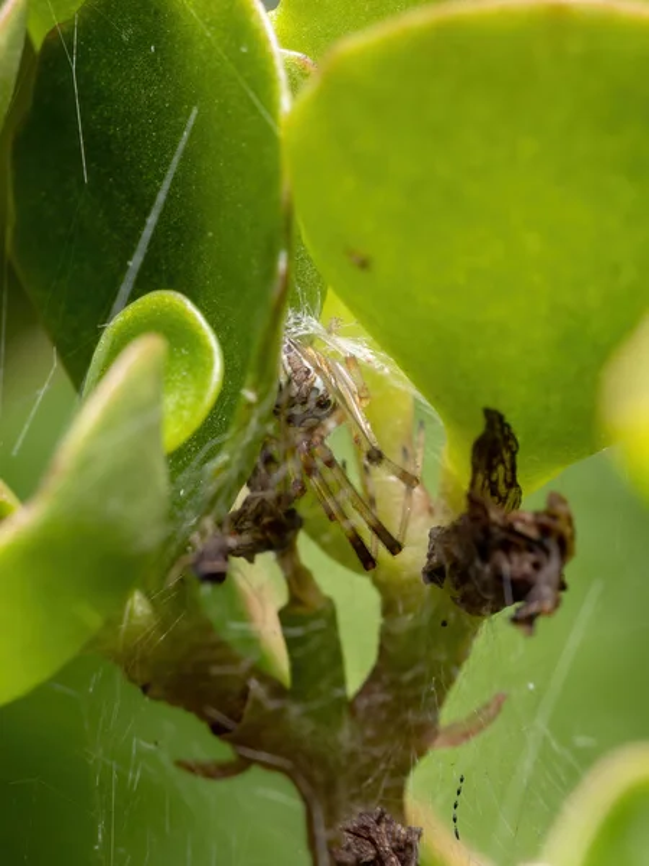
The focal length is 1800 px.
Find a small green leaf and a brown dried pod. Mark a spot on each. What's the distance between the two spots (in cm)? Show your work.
Small green leaf: pixel (179, 364), depth ≈ 8.3 cm
Brown dried pod: pixel (501, 539), depth ≈ 8.5 cm
Offset across the image ≈ 1.7 cm
Depth offset = 8.5 - 8.3 = 0.2 cm
Total distance = sqrt(offset across the image^2 + depth offset^2) = sqrt(1.7^2 + 0.2^2) = 1.7 cm
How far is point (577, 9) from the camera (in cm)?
7.0
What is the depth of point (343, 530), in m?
0.099
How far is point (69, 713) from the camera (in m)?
0.127
